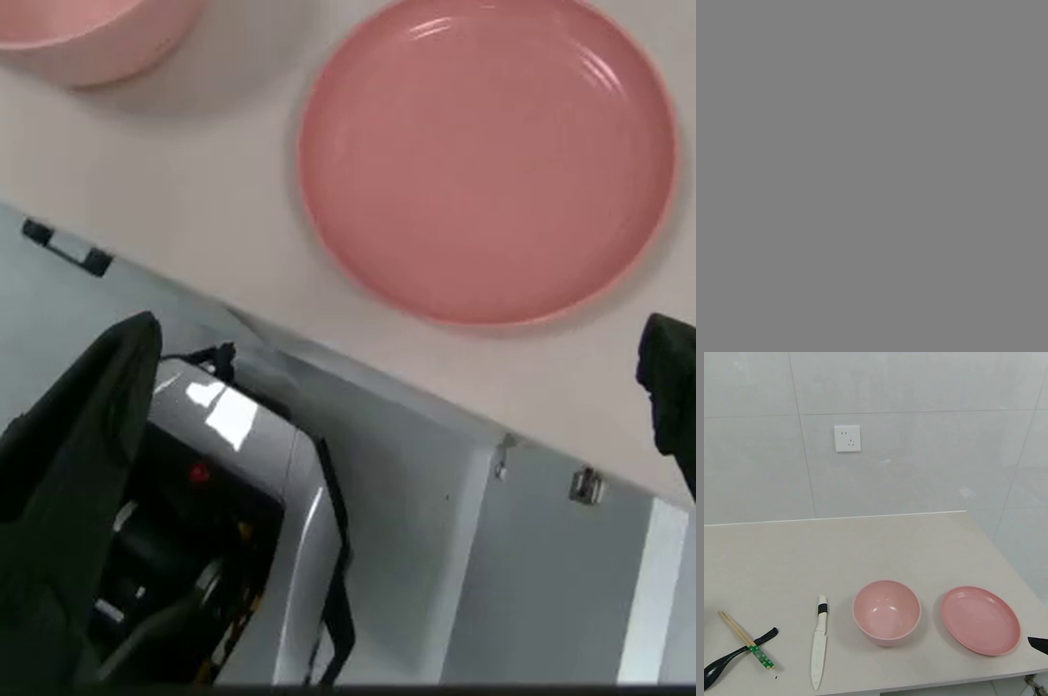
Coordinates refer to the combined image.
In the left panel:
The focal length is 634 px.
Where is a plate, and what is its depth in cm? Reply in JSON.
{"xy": [490, 155], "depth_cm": 30.4}
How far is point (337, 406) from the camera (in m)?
1.057
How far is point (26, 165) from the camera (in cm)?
32.7
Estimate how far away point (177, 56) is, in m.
0.330
